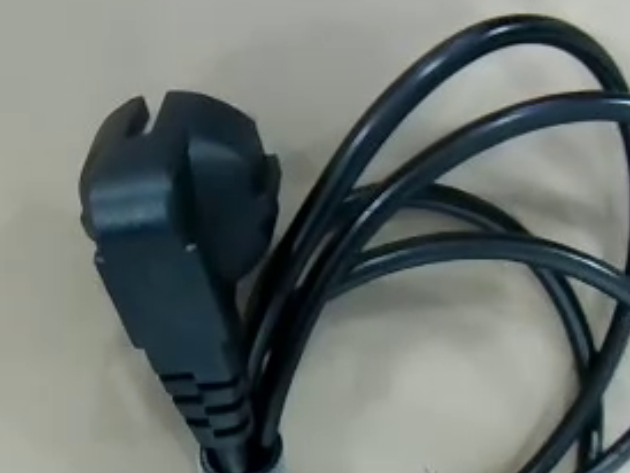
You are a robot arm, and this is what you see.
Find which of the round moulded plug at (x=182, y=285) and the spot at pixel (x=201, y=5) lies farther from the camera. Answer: That's the spot at pixel (x=201, y=5).
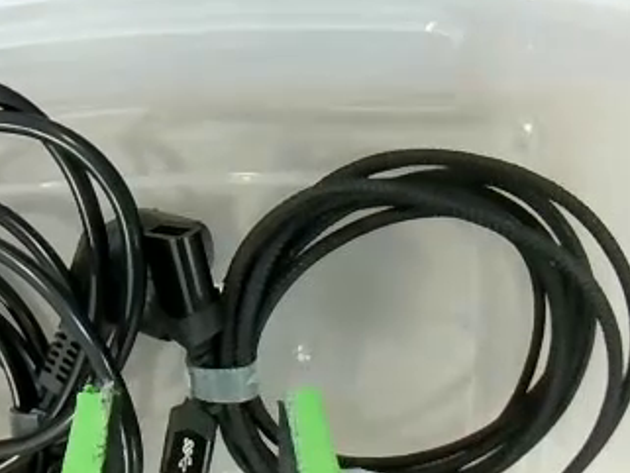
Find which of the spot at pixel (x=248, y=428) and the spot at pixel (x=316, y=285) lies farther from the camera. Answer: That's the spot at pixel (x=316, y=285).
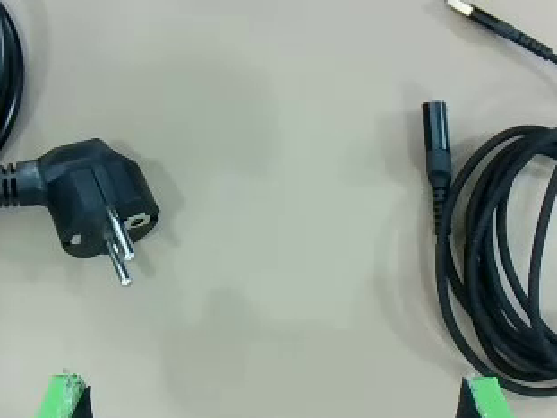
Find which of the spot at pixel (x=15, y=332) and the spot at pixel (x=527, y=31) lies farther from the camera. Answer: That's the spot at pixel (x=527, y=31).
